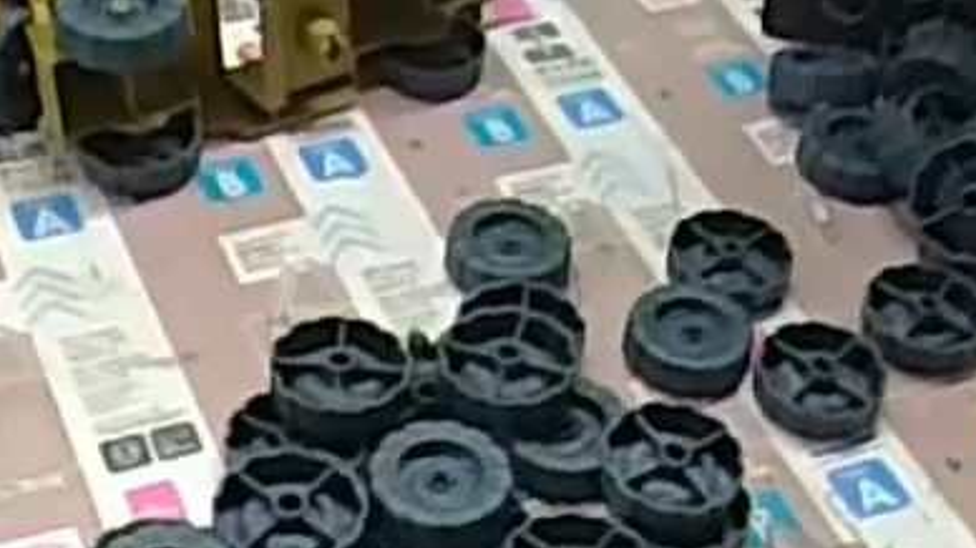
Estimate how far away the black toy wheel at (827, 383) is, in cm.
53.3
